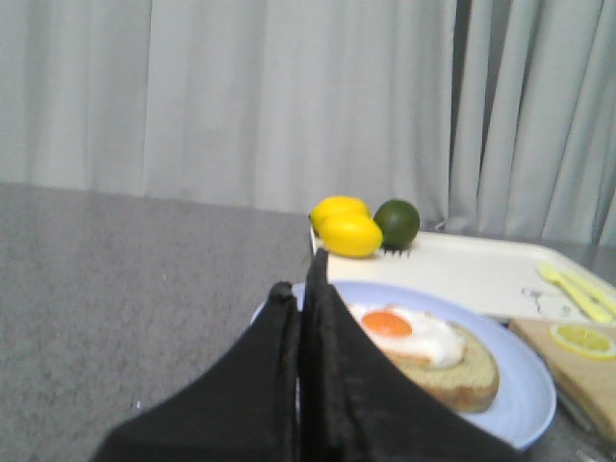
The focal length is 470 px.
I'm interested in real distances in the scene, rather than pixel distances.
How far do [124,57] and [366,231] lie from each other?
45.8 cm

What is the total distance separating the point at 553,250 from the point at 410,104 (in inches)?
13.49

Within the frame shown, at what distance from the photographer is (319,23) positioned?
73.3 centimetres

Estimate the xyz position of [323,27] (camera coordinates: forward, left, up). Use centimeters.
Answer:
(73.4, -2.3, 28.2)

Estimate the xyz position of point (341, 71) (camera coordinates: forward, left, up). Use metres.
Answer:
(0.754, -0.052, 0.220)

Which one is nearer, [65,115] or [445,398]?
[445,398]

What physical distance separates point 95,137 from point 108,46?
0.14 meters

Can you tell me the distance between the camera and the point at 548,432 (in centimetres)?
33.1

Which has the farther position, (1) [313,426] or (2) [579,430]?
(2) [579,430]

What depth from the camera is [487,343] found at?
0.40 meters

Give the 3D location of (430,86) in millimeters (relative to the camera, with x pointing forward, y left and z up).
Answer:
(762, -196, 198)

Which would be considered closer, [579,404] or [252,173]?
[579,404]

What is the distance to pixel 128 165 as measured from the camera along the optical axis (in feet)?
2.54

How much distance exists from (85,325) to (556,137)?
2.508 feet

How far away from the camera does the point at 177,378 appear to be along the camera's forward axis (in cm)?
33.5

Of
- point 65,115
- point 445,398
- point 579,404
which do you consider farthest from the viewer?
point 65,115

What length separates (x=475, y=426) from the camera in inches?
2.39

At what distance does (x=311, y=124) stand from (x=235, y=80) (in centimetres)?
13.9

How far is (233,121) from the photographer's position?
766mm

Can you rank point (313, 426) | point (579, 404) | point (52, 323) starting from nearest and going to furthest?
point (313, 426), point (579, 404), point (52, 323)

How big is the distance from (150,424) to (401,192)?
78.6 centimetres

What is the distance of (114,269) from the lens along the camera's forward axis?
0.50 metres

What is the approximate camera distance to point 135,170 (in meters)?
0.78
